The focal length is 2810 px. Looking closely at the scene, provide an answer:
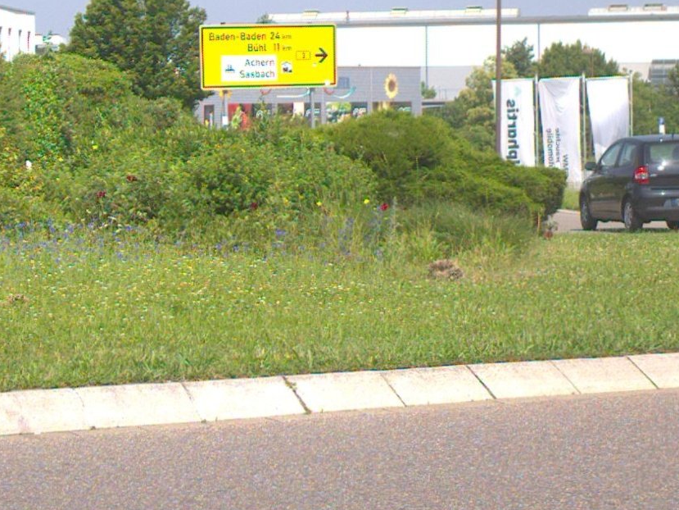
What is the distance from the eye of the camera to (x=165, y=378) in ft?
40.2

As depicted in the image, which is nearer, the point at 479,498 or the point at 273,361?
the point at 479,498

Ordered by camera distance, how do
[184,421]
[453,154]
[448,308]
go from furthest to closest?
[453,154] → [448,308] → [184,421]

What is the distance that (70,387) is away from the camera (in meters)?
12.0

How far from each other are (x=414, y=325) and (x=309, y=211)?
4045mm

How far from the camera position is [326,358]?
42.6 feet

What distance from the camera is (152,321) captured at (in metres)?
14.6

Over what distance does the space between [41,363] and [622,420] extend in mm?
2626

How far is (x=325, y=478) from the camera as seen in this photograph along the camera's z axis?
34.3 feet

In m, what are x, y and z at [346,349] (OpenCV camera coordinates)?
(0.03, 0.45, 13.36)

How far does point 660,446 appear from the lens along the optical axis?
37.7 feet

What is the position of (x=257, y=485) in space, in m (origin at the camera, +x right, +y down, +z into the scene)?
(-0.30, 0.83, 10.22)

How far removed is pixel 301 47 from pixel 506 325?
3395 centimetres

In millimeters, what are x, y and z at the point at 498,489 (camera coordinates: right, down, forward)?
(579, 851, 10356)

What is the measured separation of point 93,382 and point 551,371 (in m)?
2.34

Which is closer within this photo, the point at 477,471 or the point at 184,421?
the point at 477,471

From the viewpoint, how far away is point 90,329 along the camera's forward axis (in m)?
14.2

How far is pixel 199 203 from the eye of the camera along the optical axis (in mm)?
19841

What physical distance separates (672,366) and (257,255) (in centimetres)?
470

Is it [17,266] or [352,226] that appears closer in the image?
[17,266]

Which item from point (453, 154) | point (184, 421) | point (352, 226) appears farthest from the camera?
point (453, 154)

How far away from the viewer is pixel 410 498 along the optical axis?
33.0 feet

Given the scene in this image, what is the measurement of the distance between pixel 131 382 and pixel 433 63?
36975mm
